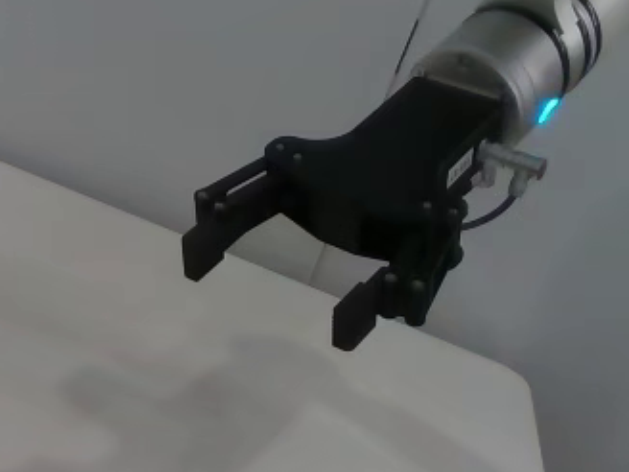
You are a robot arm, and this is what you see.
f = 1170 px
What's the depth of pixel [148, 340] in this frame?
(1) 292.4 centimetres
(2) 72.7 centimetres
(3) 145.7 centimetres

(2) 72.7 centimetres

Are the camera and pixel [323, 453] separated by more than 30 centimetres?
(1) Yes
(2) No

(1) Yes

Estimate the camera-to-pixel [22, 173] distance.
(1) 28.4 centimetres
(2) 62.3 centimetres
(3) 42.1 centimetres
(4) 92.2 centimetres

(4) 92.2 centimetres

